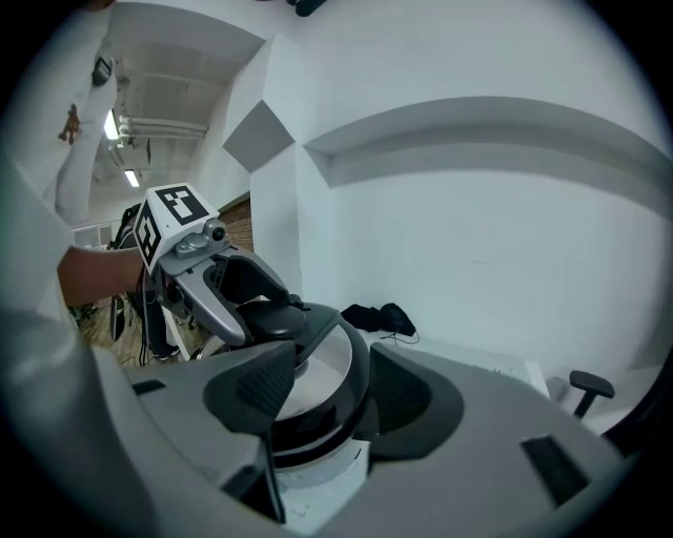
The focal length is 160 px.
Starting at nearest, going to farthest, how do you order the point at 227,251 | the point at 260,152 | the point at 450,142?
the point at 227,251, the point at 450,142, the point at 260,152

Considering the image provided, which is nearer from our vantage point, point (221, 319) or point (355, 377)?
point (221, 319)

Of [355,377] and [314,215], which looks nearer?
[355,377]

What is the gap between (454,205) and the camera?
0.412 metres

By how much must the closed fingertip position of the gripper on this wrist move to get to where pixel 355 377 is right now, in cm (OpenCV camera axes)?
(2.9, 6.3, 3.8)

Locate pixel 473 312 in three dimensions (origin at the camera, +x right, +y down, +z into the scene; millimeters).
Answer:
(466, 158, 424)

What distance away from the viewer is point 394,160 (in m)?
0.487

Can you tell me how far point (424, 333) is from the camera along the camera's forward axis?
535 mm

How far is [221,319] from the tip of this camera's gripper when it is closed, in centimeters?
9.7

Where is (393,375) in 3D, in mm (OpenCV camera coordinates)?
(29, 54, 66)

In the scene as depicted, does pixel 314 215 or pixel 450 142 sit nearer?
pixel 450 142

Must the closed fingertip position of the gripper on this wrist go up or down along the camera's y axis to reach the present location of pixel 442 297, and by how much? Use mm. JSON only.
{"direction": "down", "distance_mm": 58}

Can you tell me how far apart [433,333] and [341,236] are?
539 millimetres

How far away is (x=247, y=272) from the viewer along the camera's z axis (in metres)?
0.200

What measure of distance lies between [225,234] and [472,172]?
63.7 cm

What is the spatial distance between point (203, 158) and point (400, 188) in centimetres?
252.5

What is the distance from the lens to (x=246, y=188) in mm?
894

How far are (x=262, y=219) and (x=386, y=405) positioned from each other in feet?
2.615

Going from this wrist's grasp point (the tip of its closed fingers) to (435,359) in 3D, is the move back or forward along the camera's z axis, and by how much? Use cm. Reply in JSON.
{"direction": "back", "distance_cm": 4.5}

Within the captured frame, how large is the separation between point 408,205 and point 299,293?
0.531 metres

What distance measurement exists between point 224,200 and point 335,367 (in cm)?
154.5

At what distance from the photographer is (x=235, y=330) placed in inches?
4.89

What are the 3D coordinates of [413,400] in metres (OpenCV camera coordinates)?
(0.034, 0.058, 0.052)

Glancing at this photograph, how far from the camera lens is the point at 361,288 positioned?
669 mm

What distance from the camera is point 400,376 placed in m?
0.062

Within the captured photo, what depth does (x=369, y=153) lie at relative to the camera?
53.2 cm

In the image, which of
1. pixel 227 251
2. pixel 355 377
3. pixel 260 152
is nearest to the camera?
pixel 355 377
